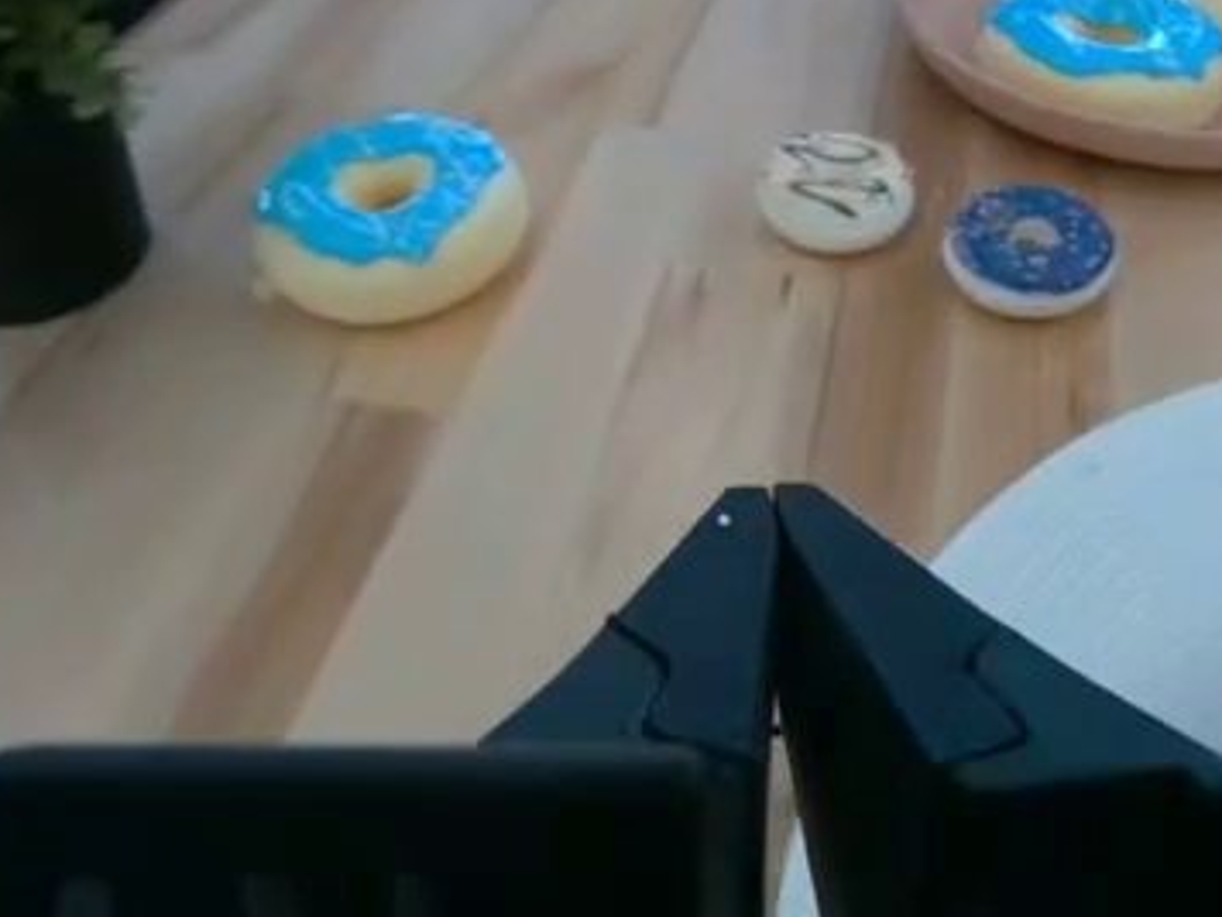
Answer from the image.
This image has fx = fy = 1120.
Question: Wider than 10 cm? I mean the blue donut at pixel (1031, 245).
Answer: No

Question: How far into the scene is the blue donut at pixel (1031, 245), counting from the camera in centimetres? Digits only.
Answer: 32

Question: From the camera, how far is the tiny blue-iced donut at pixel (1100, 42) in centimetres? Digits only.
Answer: 36

